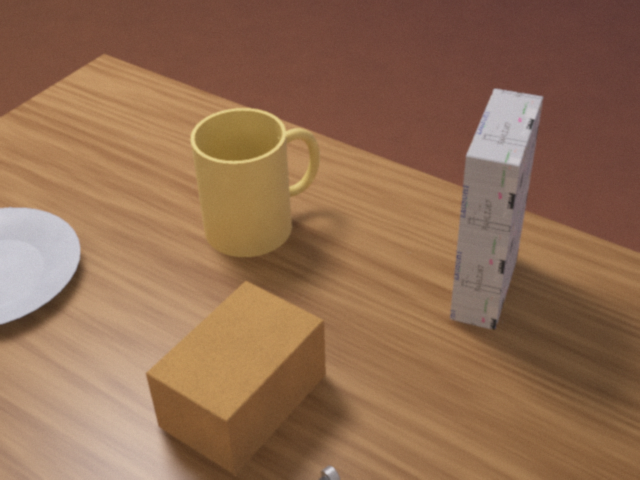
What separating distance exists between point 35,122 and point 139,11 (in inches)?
72.10

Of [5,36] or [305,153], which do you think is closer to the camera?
[305,153]

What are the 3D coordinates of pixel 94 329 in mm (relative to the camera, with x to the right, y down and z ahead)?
(-190, 75, 756)

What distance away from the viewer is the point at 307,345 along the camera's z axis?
0.66 metres

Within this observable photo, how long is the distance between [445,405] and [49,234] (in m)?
0.40

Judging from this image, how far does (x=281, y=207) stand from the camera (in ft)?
2.63

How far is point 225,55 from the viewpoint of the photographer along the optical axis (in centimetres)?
250.9

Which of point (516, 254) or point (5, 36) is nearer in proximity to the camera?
point (516, 254)

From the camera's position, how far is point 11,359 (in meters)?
0.73

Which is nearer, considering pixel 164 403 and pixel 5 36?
pixel 164 403

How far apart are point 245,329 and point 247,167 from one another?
6.07 inches

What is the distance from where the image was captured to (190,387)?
0.62 meters

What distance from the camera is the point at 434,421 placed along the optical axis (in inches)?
26.59

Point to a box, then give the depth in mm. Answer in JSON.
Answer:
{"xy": [238, 375], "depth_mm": 632}

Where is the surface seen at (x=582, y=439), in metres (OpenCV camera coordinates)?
(0.193, 0.147, 0.660)

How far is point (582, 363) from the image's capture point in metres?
0.71

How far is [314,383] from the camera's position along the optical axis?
27.54 inches

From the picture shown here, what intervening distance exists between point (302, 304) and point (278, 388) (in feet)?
0.44
